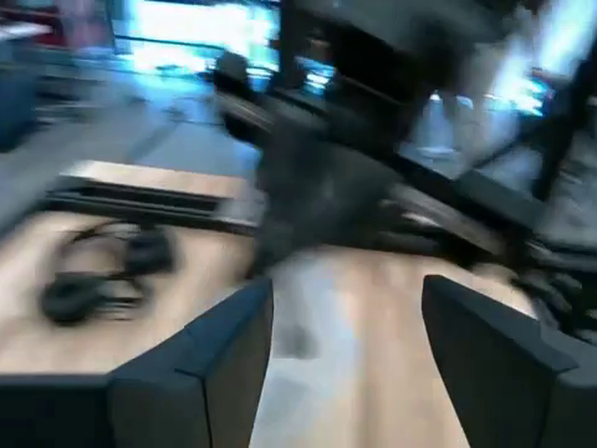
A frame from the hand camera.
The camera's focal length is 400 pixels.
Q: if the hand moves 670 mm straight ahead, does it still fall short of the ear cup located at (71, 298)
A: no
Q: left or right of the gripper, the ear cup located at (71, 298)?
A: left
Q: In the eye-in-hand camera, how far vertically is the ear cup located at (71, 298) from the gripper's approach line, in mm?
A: 172 down
